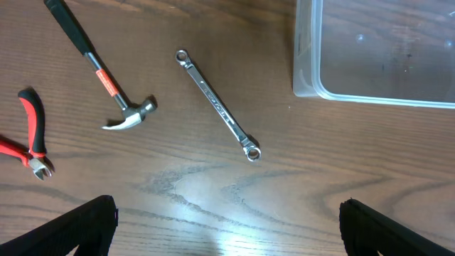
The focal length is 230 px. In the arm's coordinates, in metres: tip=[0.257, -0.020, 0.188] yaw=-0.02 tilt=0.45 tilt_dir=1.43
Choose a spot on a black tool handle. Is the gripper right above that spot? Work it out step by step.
Black tool handle: pixel (29, 97)
Spot straight below the gripper: (219, 153)
Offset right in the picture ≈ -0.231 m
Offset up in the picture ≈ 0.067 m
Picture right, in the arm's axes = (cos(yaw), sin(yaw)) = (cos(-0.02), sin(-0.02)) = (1.000, -0.020)
Picture up, in the arm's axes = (-sin(yaw), cos(yaw)) = (0.020, 1.000)
Move = offset right · picture right + offset up · picture up = -0.231 · (1.000, -0.020) + 0.067 · (0.020, 1.000) = (-0.230, 0.072) m
New position = tip + move = (0.257, -0.020) + (-0.230, 0.072) = (0.027, 0.052) m
Length of the move = √((-0.230)² + 0.072²) = 0.241 m
Lined up (within 0.02 m)? 0.241 ≥ 0.02, so no
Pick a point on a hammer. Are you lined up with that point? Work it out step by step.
Hammer: pixel (133, 114)
Spot straight below the gripper: (219, 153)
Offset right in the picture ≈ -0.104 m
Offset up in the picture ≈ 0.048 m
Picture right, in the arm's axes = (cos(yaw), sin(yaw)) = (cos(-0.02), sin(-0.02)) = (1.000, -0.020)
Picture up, in the arm's axes = (-sin(yaw), cos(yaw)) = (0.020, 1.000)
Move = offset right · picture right + offset up · picture up = -0.104 · (1.000, -0.020) + 0.048 · (0.020, 1.000) = (-0.103, 0.050) m
New position = tip + move = (0.257, -0.020) + (-0.103, 0.050) = (0.154, 0.030) m
Length of the move = √((-0.103)² + 0.050²) = 0.114 m
Lined up (within 0.02 m)? 0.114 ≥ 0.02, so no
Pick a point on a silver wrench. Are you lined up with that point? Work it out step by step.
Silver wrench: pixel (252, 149)
Spot straight below the gripper: (219, 153)
Offset right in the picture ≈ 0.042 m
Offset up in the picture ≈ 0.004 m
Picture right, in the arm's axes = (cos(yaw), sin(yaw)) = (cos(-0.02), sin(-0.02)) = (1.000, -0.020)
Picture up, in the arm's axes = (-sin(yaw), cos(yaw)) = (0.020, 1.000)
Move = offset right · picture right + offset up · picture up = 0.042 · (1.000, -0.020) + 0.004 · (0.020, 1.000) = (0.042, 0.003) m
New position = tip + move = (0.257, -0.020) + (0.042, 0.003) = (0.299, -0.017) m
Length of the move = √(0.042² + 0.003²) = 0.042 m
Lined up (within 0.02 m)? 0.042 ≥ 0.02, so no
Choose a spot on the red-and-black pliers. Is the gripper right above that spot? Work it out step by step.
Red-and-black pliers: pixel (32, 157)
Spot straight below the gripper: (219, 153)
Offset right in the picture ≈ -0.230 m
Offset up in the picture ≈ -0.007 m
Picture right, in the arm's axes = (cos(yaw), sin(yaw)) = (cos(-0.02), sin(-0.02)) = (1.000, -0.020)
Picture up, in the arm's axes = (-sin(yaw), cos(yaw)) = (0.020, 1.000)
Move = offset right · picture right + offset up · picture up = -0.230 · (1.000, -0.020) + (-0.007) · (0.020, 1.000) = (-0.230, -0.002) m
New position = tip + move = (0.257, -0.020) + (-0.230, -0.002) = (0.027, -0.022) m
Length of the move = √((-0.230)² + (-0.002)²) = 0.230 m
Lined up (within 0.02 m)? 0.230 ≥ 0.02, so no
